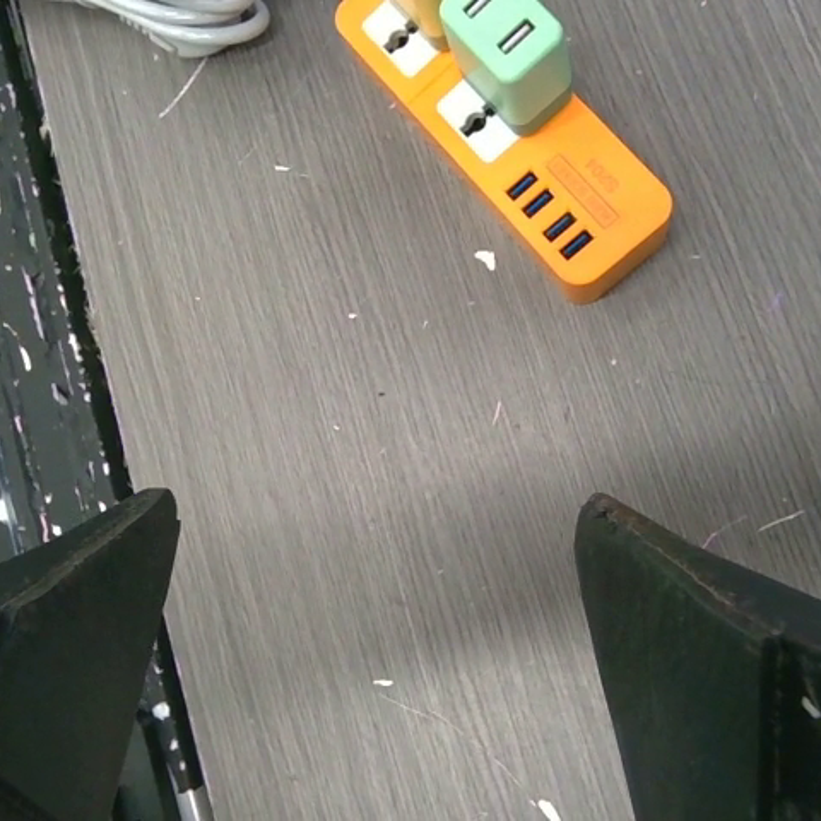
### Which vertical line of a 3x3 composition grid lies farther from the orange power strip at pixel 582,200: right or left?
left

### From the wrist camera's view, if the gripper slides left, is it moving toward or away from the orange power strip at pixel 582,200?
away from

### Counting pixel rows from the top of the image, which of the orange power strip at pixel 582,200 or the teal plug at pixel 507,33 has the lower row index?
the teal plug

